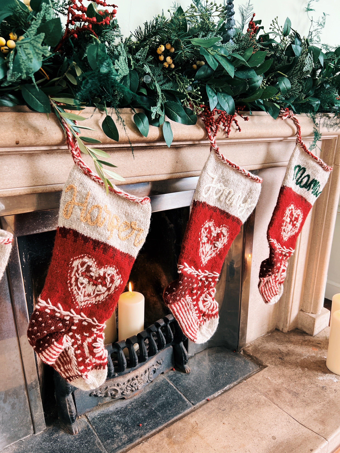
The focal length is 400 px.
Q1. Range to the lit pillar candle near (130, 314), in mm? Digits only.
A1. 1169

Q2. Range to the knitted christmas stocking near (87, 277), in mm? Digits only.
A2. 823

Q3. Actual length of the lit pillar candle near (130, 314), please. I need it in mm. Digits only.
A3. 162

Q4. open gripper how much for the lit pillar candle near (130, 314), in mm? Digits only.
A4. 77

